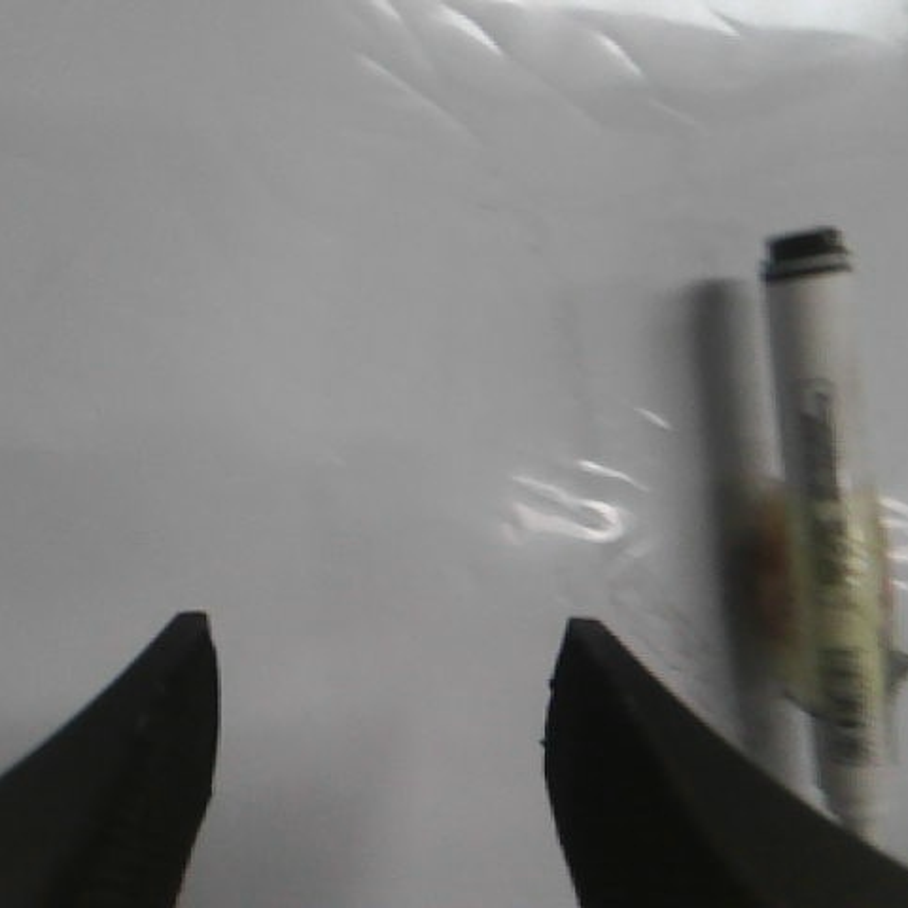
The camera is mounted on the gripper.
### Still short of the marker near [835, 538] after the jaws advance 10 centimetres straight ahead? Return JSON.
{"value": false}

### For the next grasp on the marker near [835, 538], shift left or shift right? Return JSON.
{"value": "right"}

